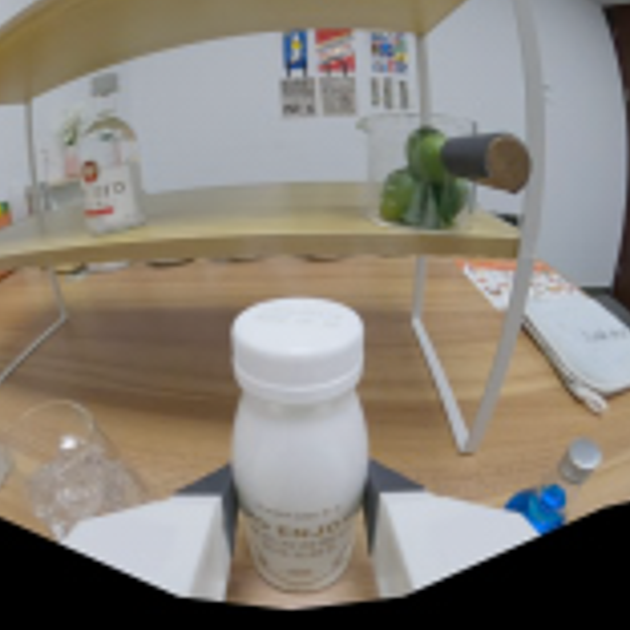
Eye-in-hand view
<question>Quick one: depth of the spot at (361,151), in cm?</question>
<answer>179.0 cm.</answer>
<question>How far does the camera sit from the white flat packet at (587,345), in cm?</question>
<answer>30.4 cm.</answer>
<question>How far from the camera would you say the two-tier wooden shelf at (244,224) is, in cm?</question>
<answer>17.6 cm.</answer>
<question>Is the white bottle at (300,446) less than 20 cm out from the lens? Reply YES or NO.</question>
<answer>YES.</answer>
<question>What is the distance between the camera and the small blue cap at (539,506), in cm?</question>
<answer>11.8 cm.</answer>
